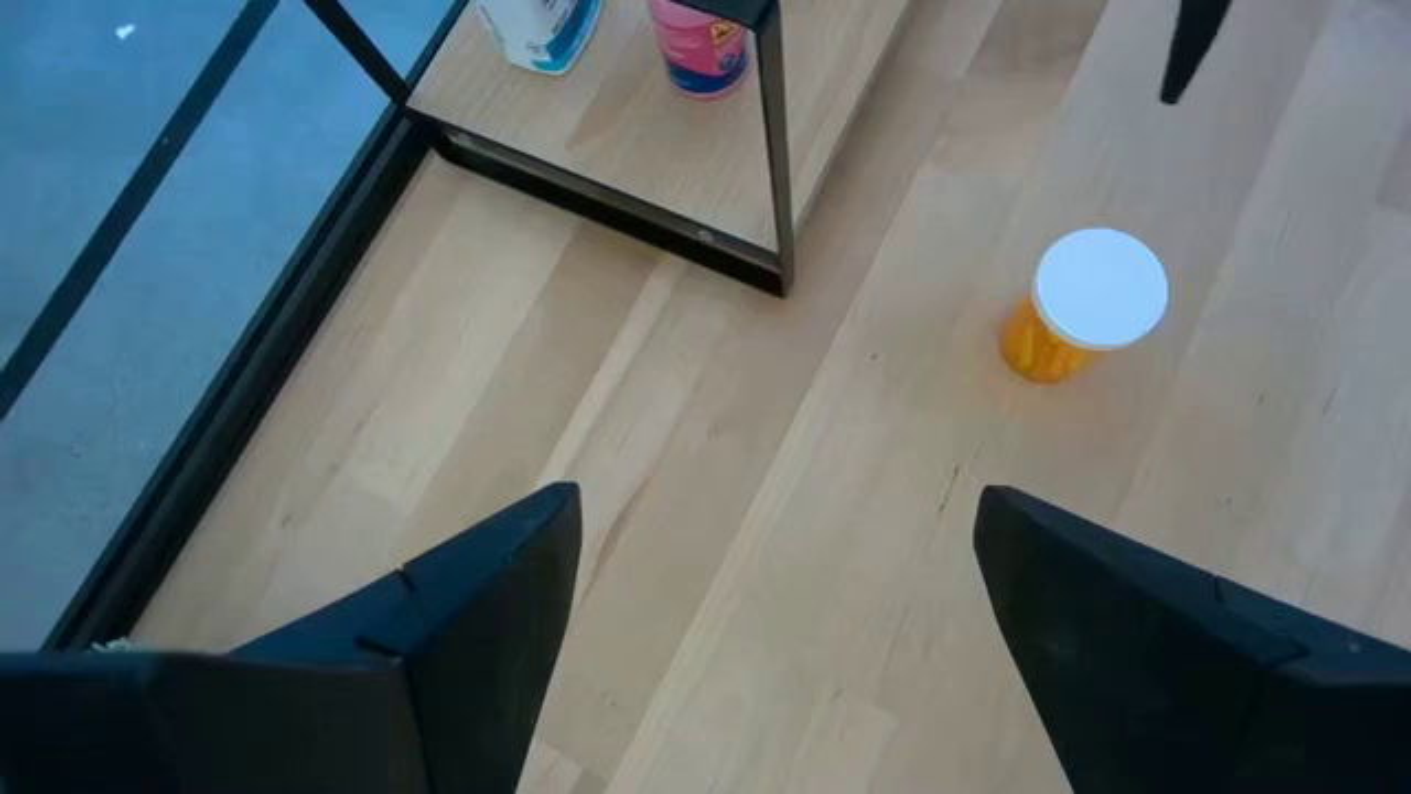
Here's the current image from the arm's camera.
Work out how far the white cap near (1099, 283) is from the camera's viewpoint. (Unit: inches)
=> 10.2 inches
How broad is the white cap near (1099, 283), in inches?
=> 1.8 inches
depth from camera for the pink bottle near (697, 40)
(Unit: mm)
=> 275 millimetres
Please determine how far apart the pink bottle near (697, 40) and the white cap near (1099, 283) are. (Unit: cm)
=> 17.7 centimetres
